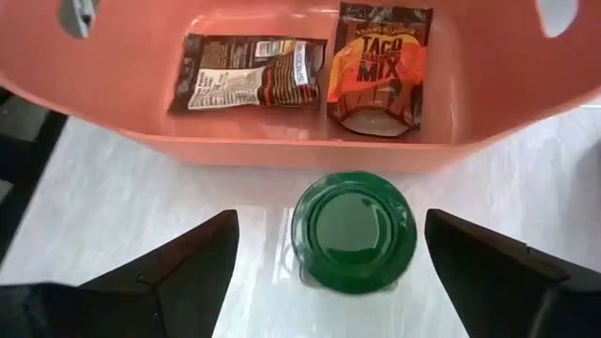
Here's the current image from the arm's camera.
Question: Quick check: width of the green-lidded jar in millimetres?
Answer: 43 millimeters

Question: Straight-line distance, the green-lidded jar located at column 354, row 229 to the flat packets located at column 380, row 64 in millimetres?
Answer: 172 millimeters

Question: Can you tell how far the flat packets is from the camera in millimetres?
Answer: 237 millimeters

